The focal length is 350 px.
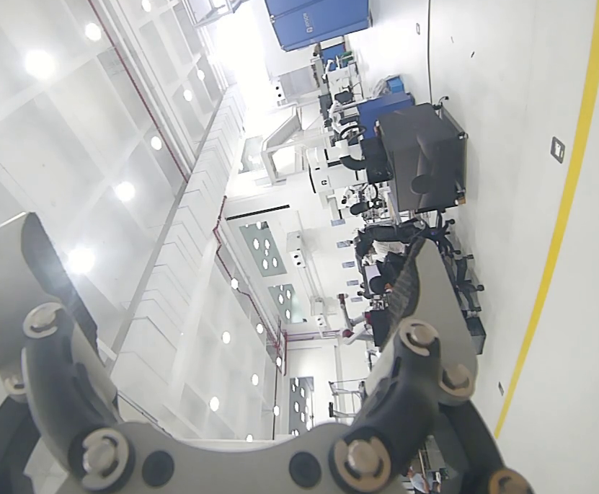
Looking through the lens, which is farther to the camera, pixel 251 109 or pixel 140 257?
pixel 251 109

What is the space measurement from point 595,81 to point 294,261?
638.0cm

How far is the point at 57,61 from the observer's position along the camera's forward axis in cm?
385.2

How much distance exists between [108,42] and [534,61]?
5.54 m

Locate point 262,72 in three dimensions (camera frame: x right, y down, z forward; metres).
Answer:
(-0.800, -3.960, 7.551)

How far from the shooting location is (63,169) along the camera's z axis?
384.6 centimetres

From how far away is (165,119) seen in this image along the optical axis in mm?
5643

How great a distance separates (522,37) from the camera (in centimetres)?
173.0

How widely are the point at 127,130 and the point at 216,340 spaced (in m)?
4.01

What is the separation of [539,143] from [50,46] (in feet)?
17.49

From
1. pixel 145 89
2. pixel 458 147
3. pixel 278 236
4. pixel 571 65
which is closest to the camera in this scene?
pixel 571 65

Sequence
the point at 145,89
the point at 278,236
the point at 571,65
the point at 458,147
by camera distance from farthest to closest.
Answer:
the point at 278,236 > the point at 145,89 > the point at 458,147 > the point at 571,65

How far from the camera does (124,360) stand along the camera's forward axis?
148.48 inches

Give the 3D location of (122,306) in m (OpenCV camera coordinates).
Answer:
(-2.547, 0.873, 4.700)

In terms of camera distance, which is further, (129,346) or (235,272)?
(235,272)

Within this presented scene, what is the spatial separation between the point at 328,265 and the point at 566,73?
20.494 feet

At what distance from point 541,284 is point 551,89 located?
116.5 centimetres

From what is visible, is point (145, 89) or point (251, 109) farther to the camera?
point (251, 109)

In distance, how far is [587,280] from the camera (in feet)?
5.64

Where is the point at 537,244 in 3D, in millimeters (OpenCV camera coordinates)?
(1363, -20, 2184)

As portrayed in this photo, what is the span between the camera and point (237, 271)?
6990 millimetres

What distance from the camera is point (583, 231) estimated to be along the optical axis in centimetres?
167.6

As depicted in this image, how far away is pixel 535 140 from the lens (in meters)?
1.89
